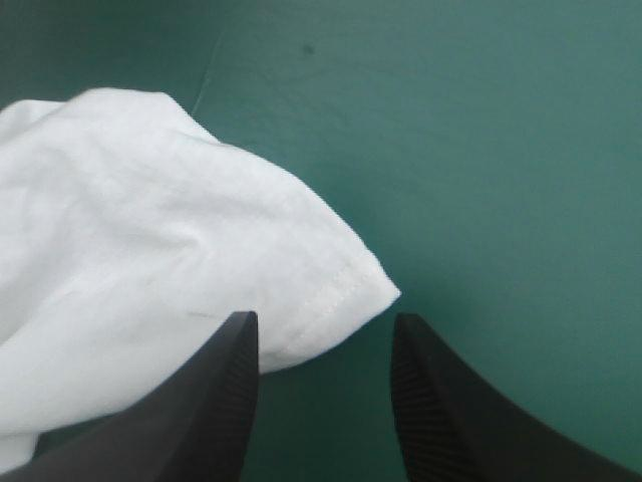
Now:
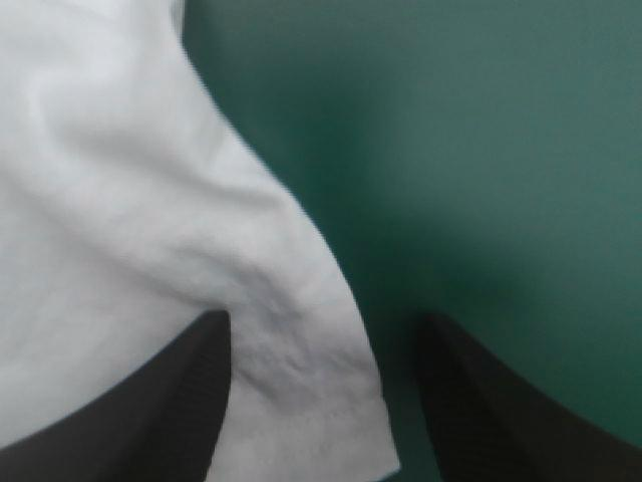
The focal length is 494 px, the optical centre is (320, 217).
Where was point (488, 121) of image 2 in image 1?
[578, 36]
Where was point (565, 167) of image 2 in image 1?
[634, 71]
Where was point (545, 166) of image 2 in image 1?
[619, 70]
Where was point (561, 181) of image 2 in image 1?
[631, 81]
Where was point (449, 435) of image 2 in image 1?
on the gripper
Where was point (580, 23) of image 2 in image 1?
out of view
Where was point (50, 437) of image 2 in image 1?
on the gripper
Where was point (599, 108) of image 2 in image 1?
out of view
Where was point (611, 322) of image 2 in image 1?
out of view
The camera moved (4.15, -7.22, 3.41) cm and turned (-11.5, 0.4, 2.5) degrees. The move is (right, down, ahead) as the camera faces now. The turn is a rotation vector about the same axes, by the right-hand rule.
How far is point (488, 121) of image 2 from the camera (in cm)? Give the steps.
Match in image 1: (578, 36)
Lens distortion: small
With the camera's turn undone = (578, 36) rotated by (11.5, -0.4, -2.5) degrees = (589, -99)
Parallax in y = -99 - 121 = -220 px
Pixels from centre = -99 - 217 = -316 px
Depth = (focal length * move down - pixels from centre * move ahead) / parallax = (494 * (-7.22) - (-316) * 3.41) / (-220) = (-3566.68 - (-1077.56)) / (-220) = -2489.12 / (-220) = 11.3 cm
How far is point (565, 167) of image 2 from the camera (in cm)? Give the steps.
Match in image 1: (634, 71)
Lens distortion: small
With the camera's turn undone = (634, 71) rotated by (11.5, -0.4, -2.5) degrees = (647, -60)
Parallax in y = -60 - 167 = -227 px
Pixels from centre = -60 - 217 = -277 px
Depth = (focal length * move down - pixels from centre * move ahead) / parallax = (494 * (-7.22) - (-277) * 3.41) / (-227) = (-3566.68 - (-944.57)) / (-227) = -2622.11 / (-227) = 11.6 cm
